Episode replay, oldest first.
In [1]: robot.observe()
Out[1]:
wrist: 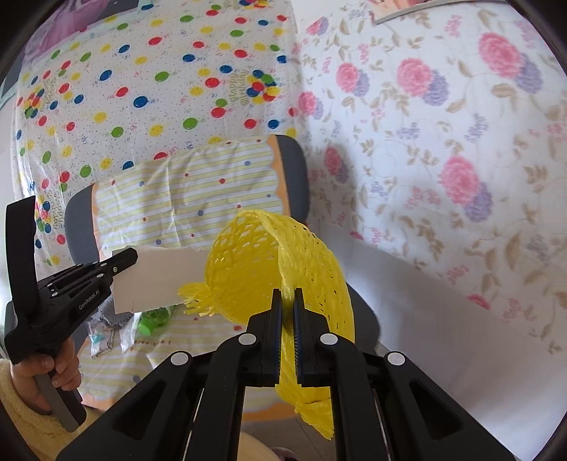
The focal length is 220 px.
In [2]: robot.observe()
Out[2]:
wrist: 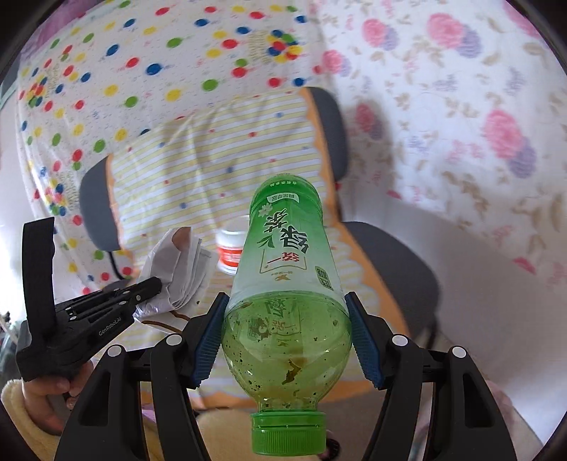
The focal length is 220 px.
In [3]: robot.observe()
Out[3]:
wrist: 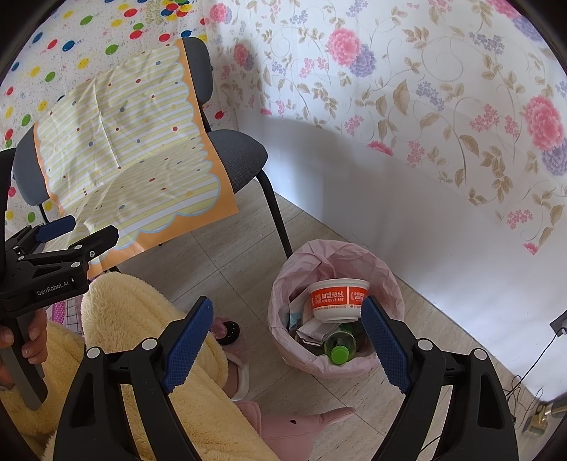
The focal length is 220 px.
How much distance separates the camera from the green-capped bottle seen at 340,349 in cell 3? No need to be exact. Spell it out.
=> Three hundred thirty-five millimetres.
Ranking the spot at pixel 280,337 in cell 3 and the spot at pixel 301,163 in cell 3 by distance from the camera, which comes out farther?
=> The spot at pixel 301,163 in cell 3.
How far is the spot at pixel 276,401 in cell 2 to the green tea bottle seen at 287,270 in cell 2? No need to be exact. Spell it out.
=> Sixty-one millimetres.
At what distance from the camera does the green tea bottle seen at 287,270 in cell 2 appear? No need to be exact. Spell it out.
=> One hundred four millimetres.
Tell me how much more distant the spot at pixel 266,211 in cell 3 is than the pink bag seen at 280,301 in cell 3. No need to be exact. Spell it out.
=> Five hundred seventy-seven millimetres.
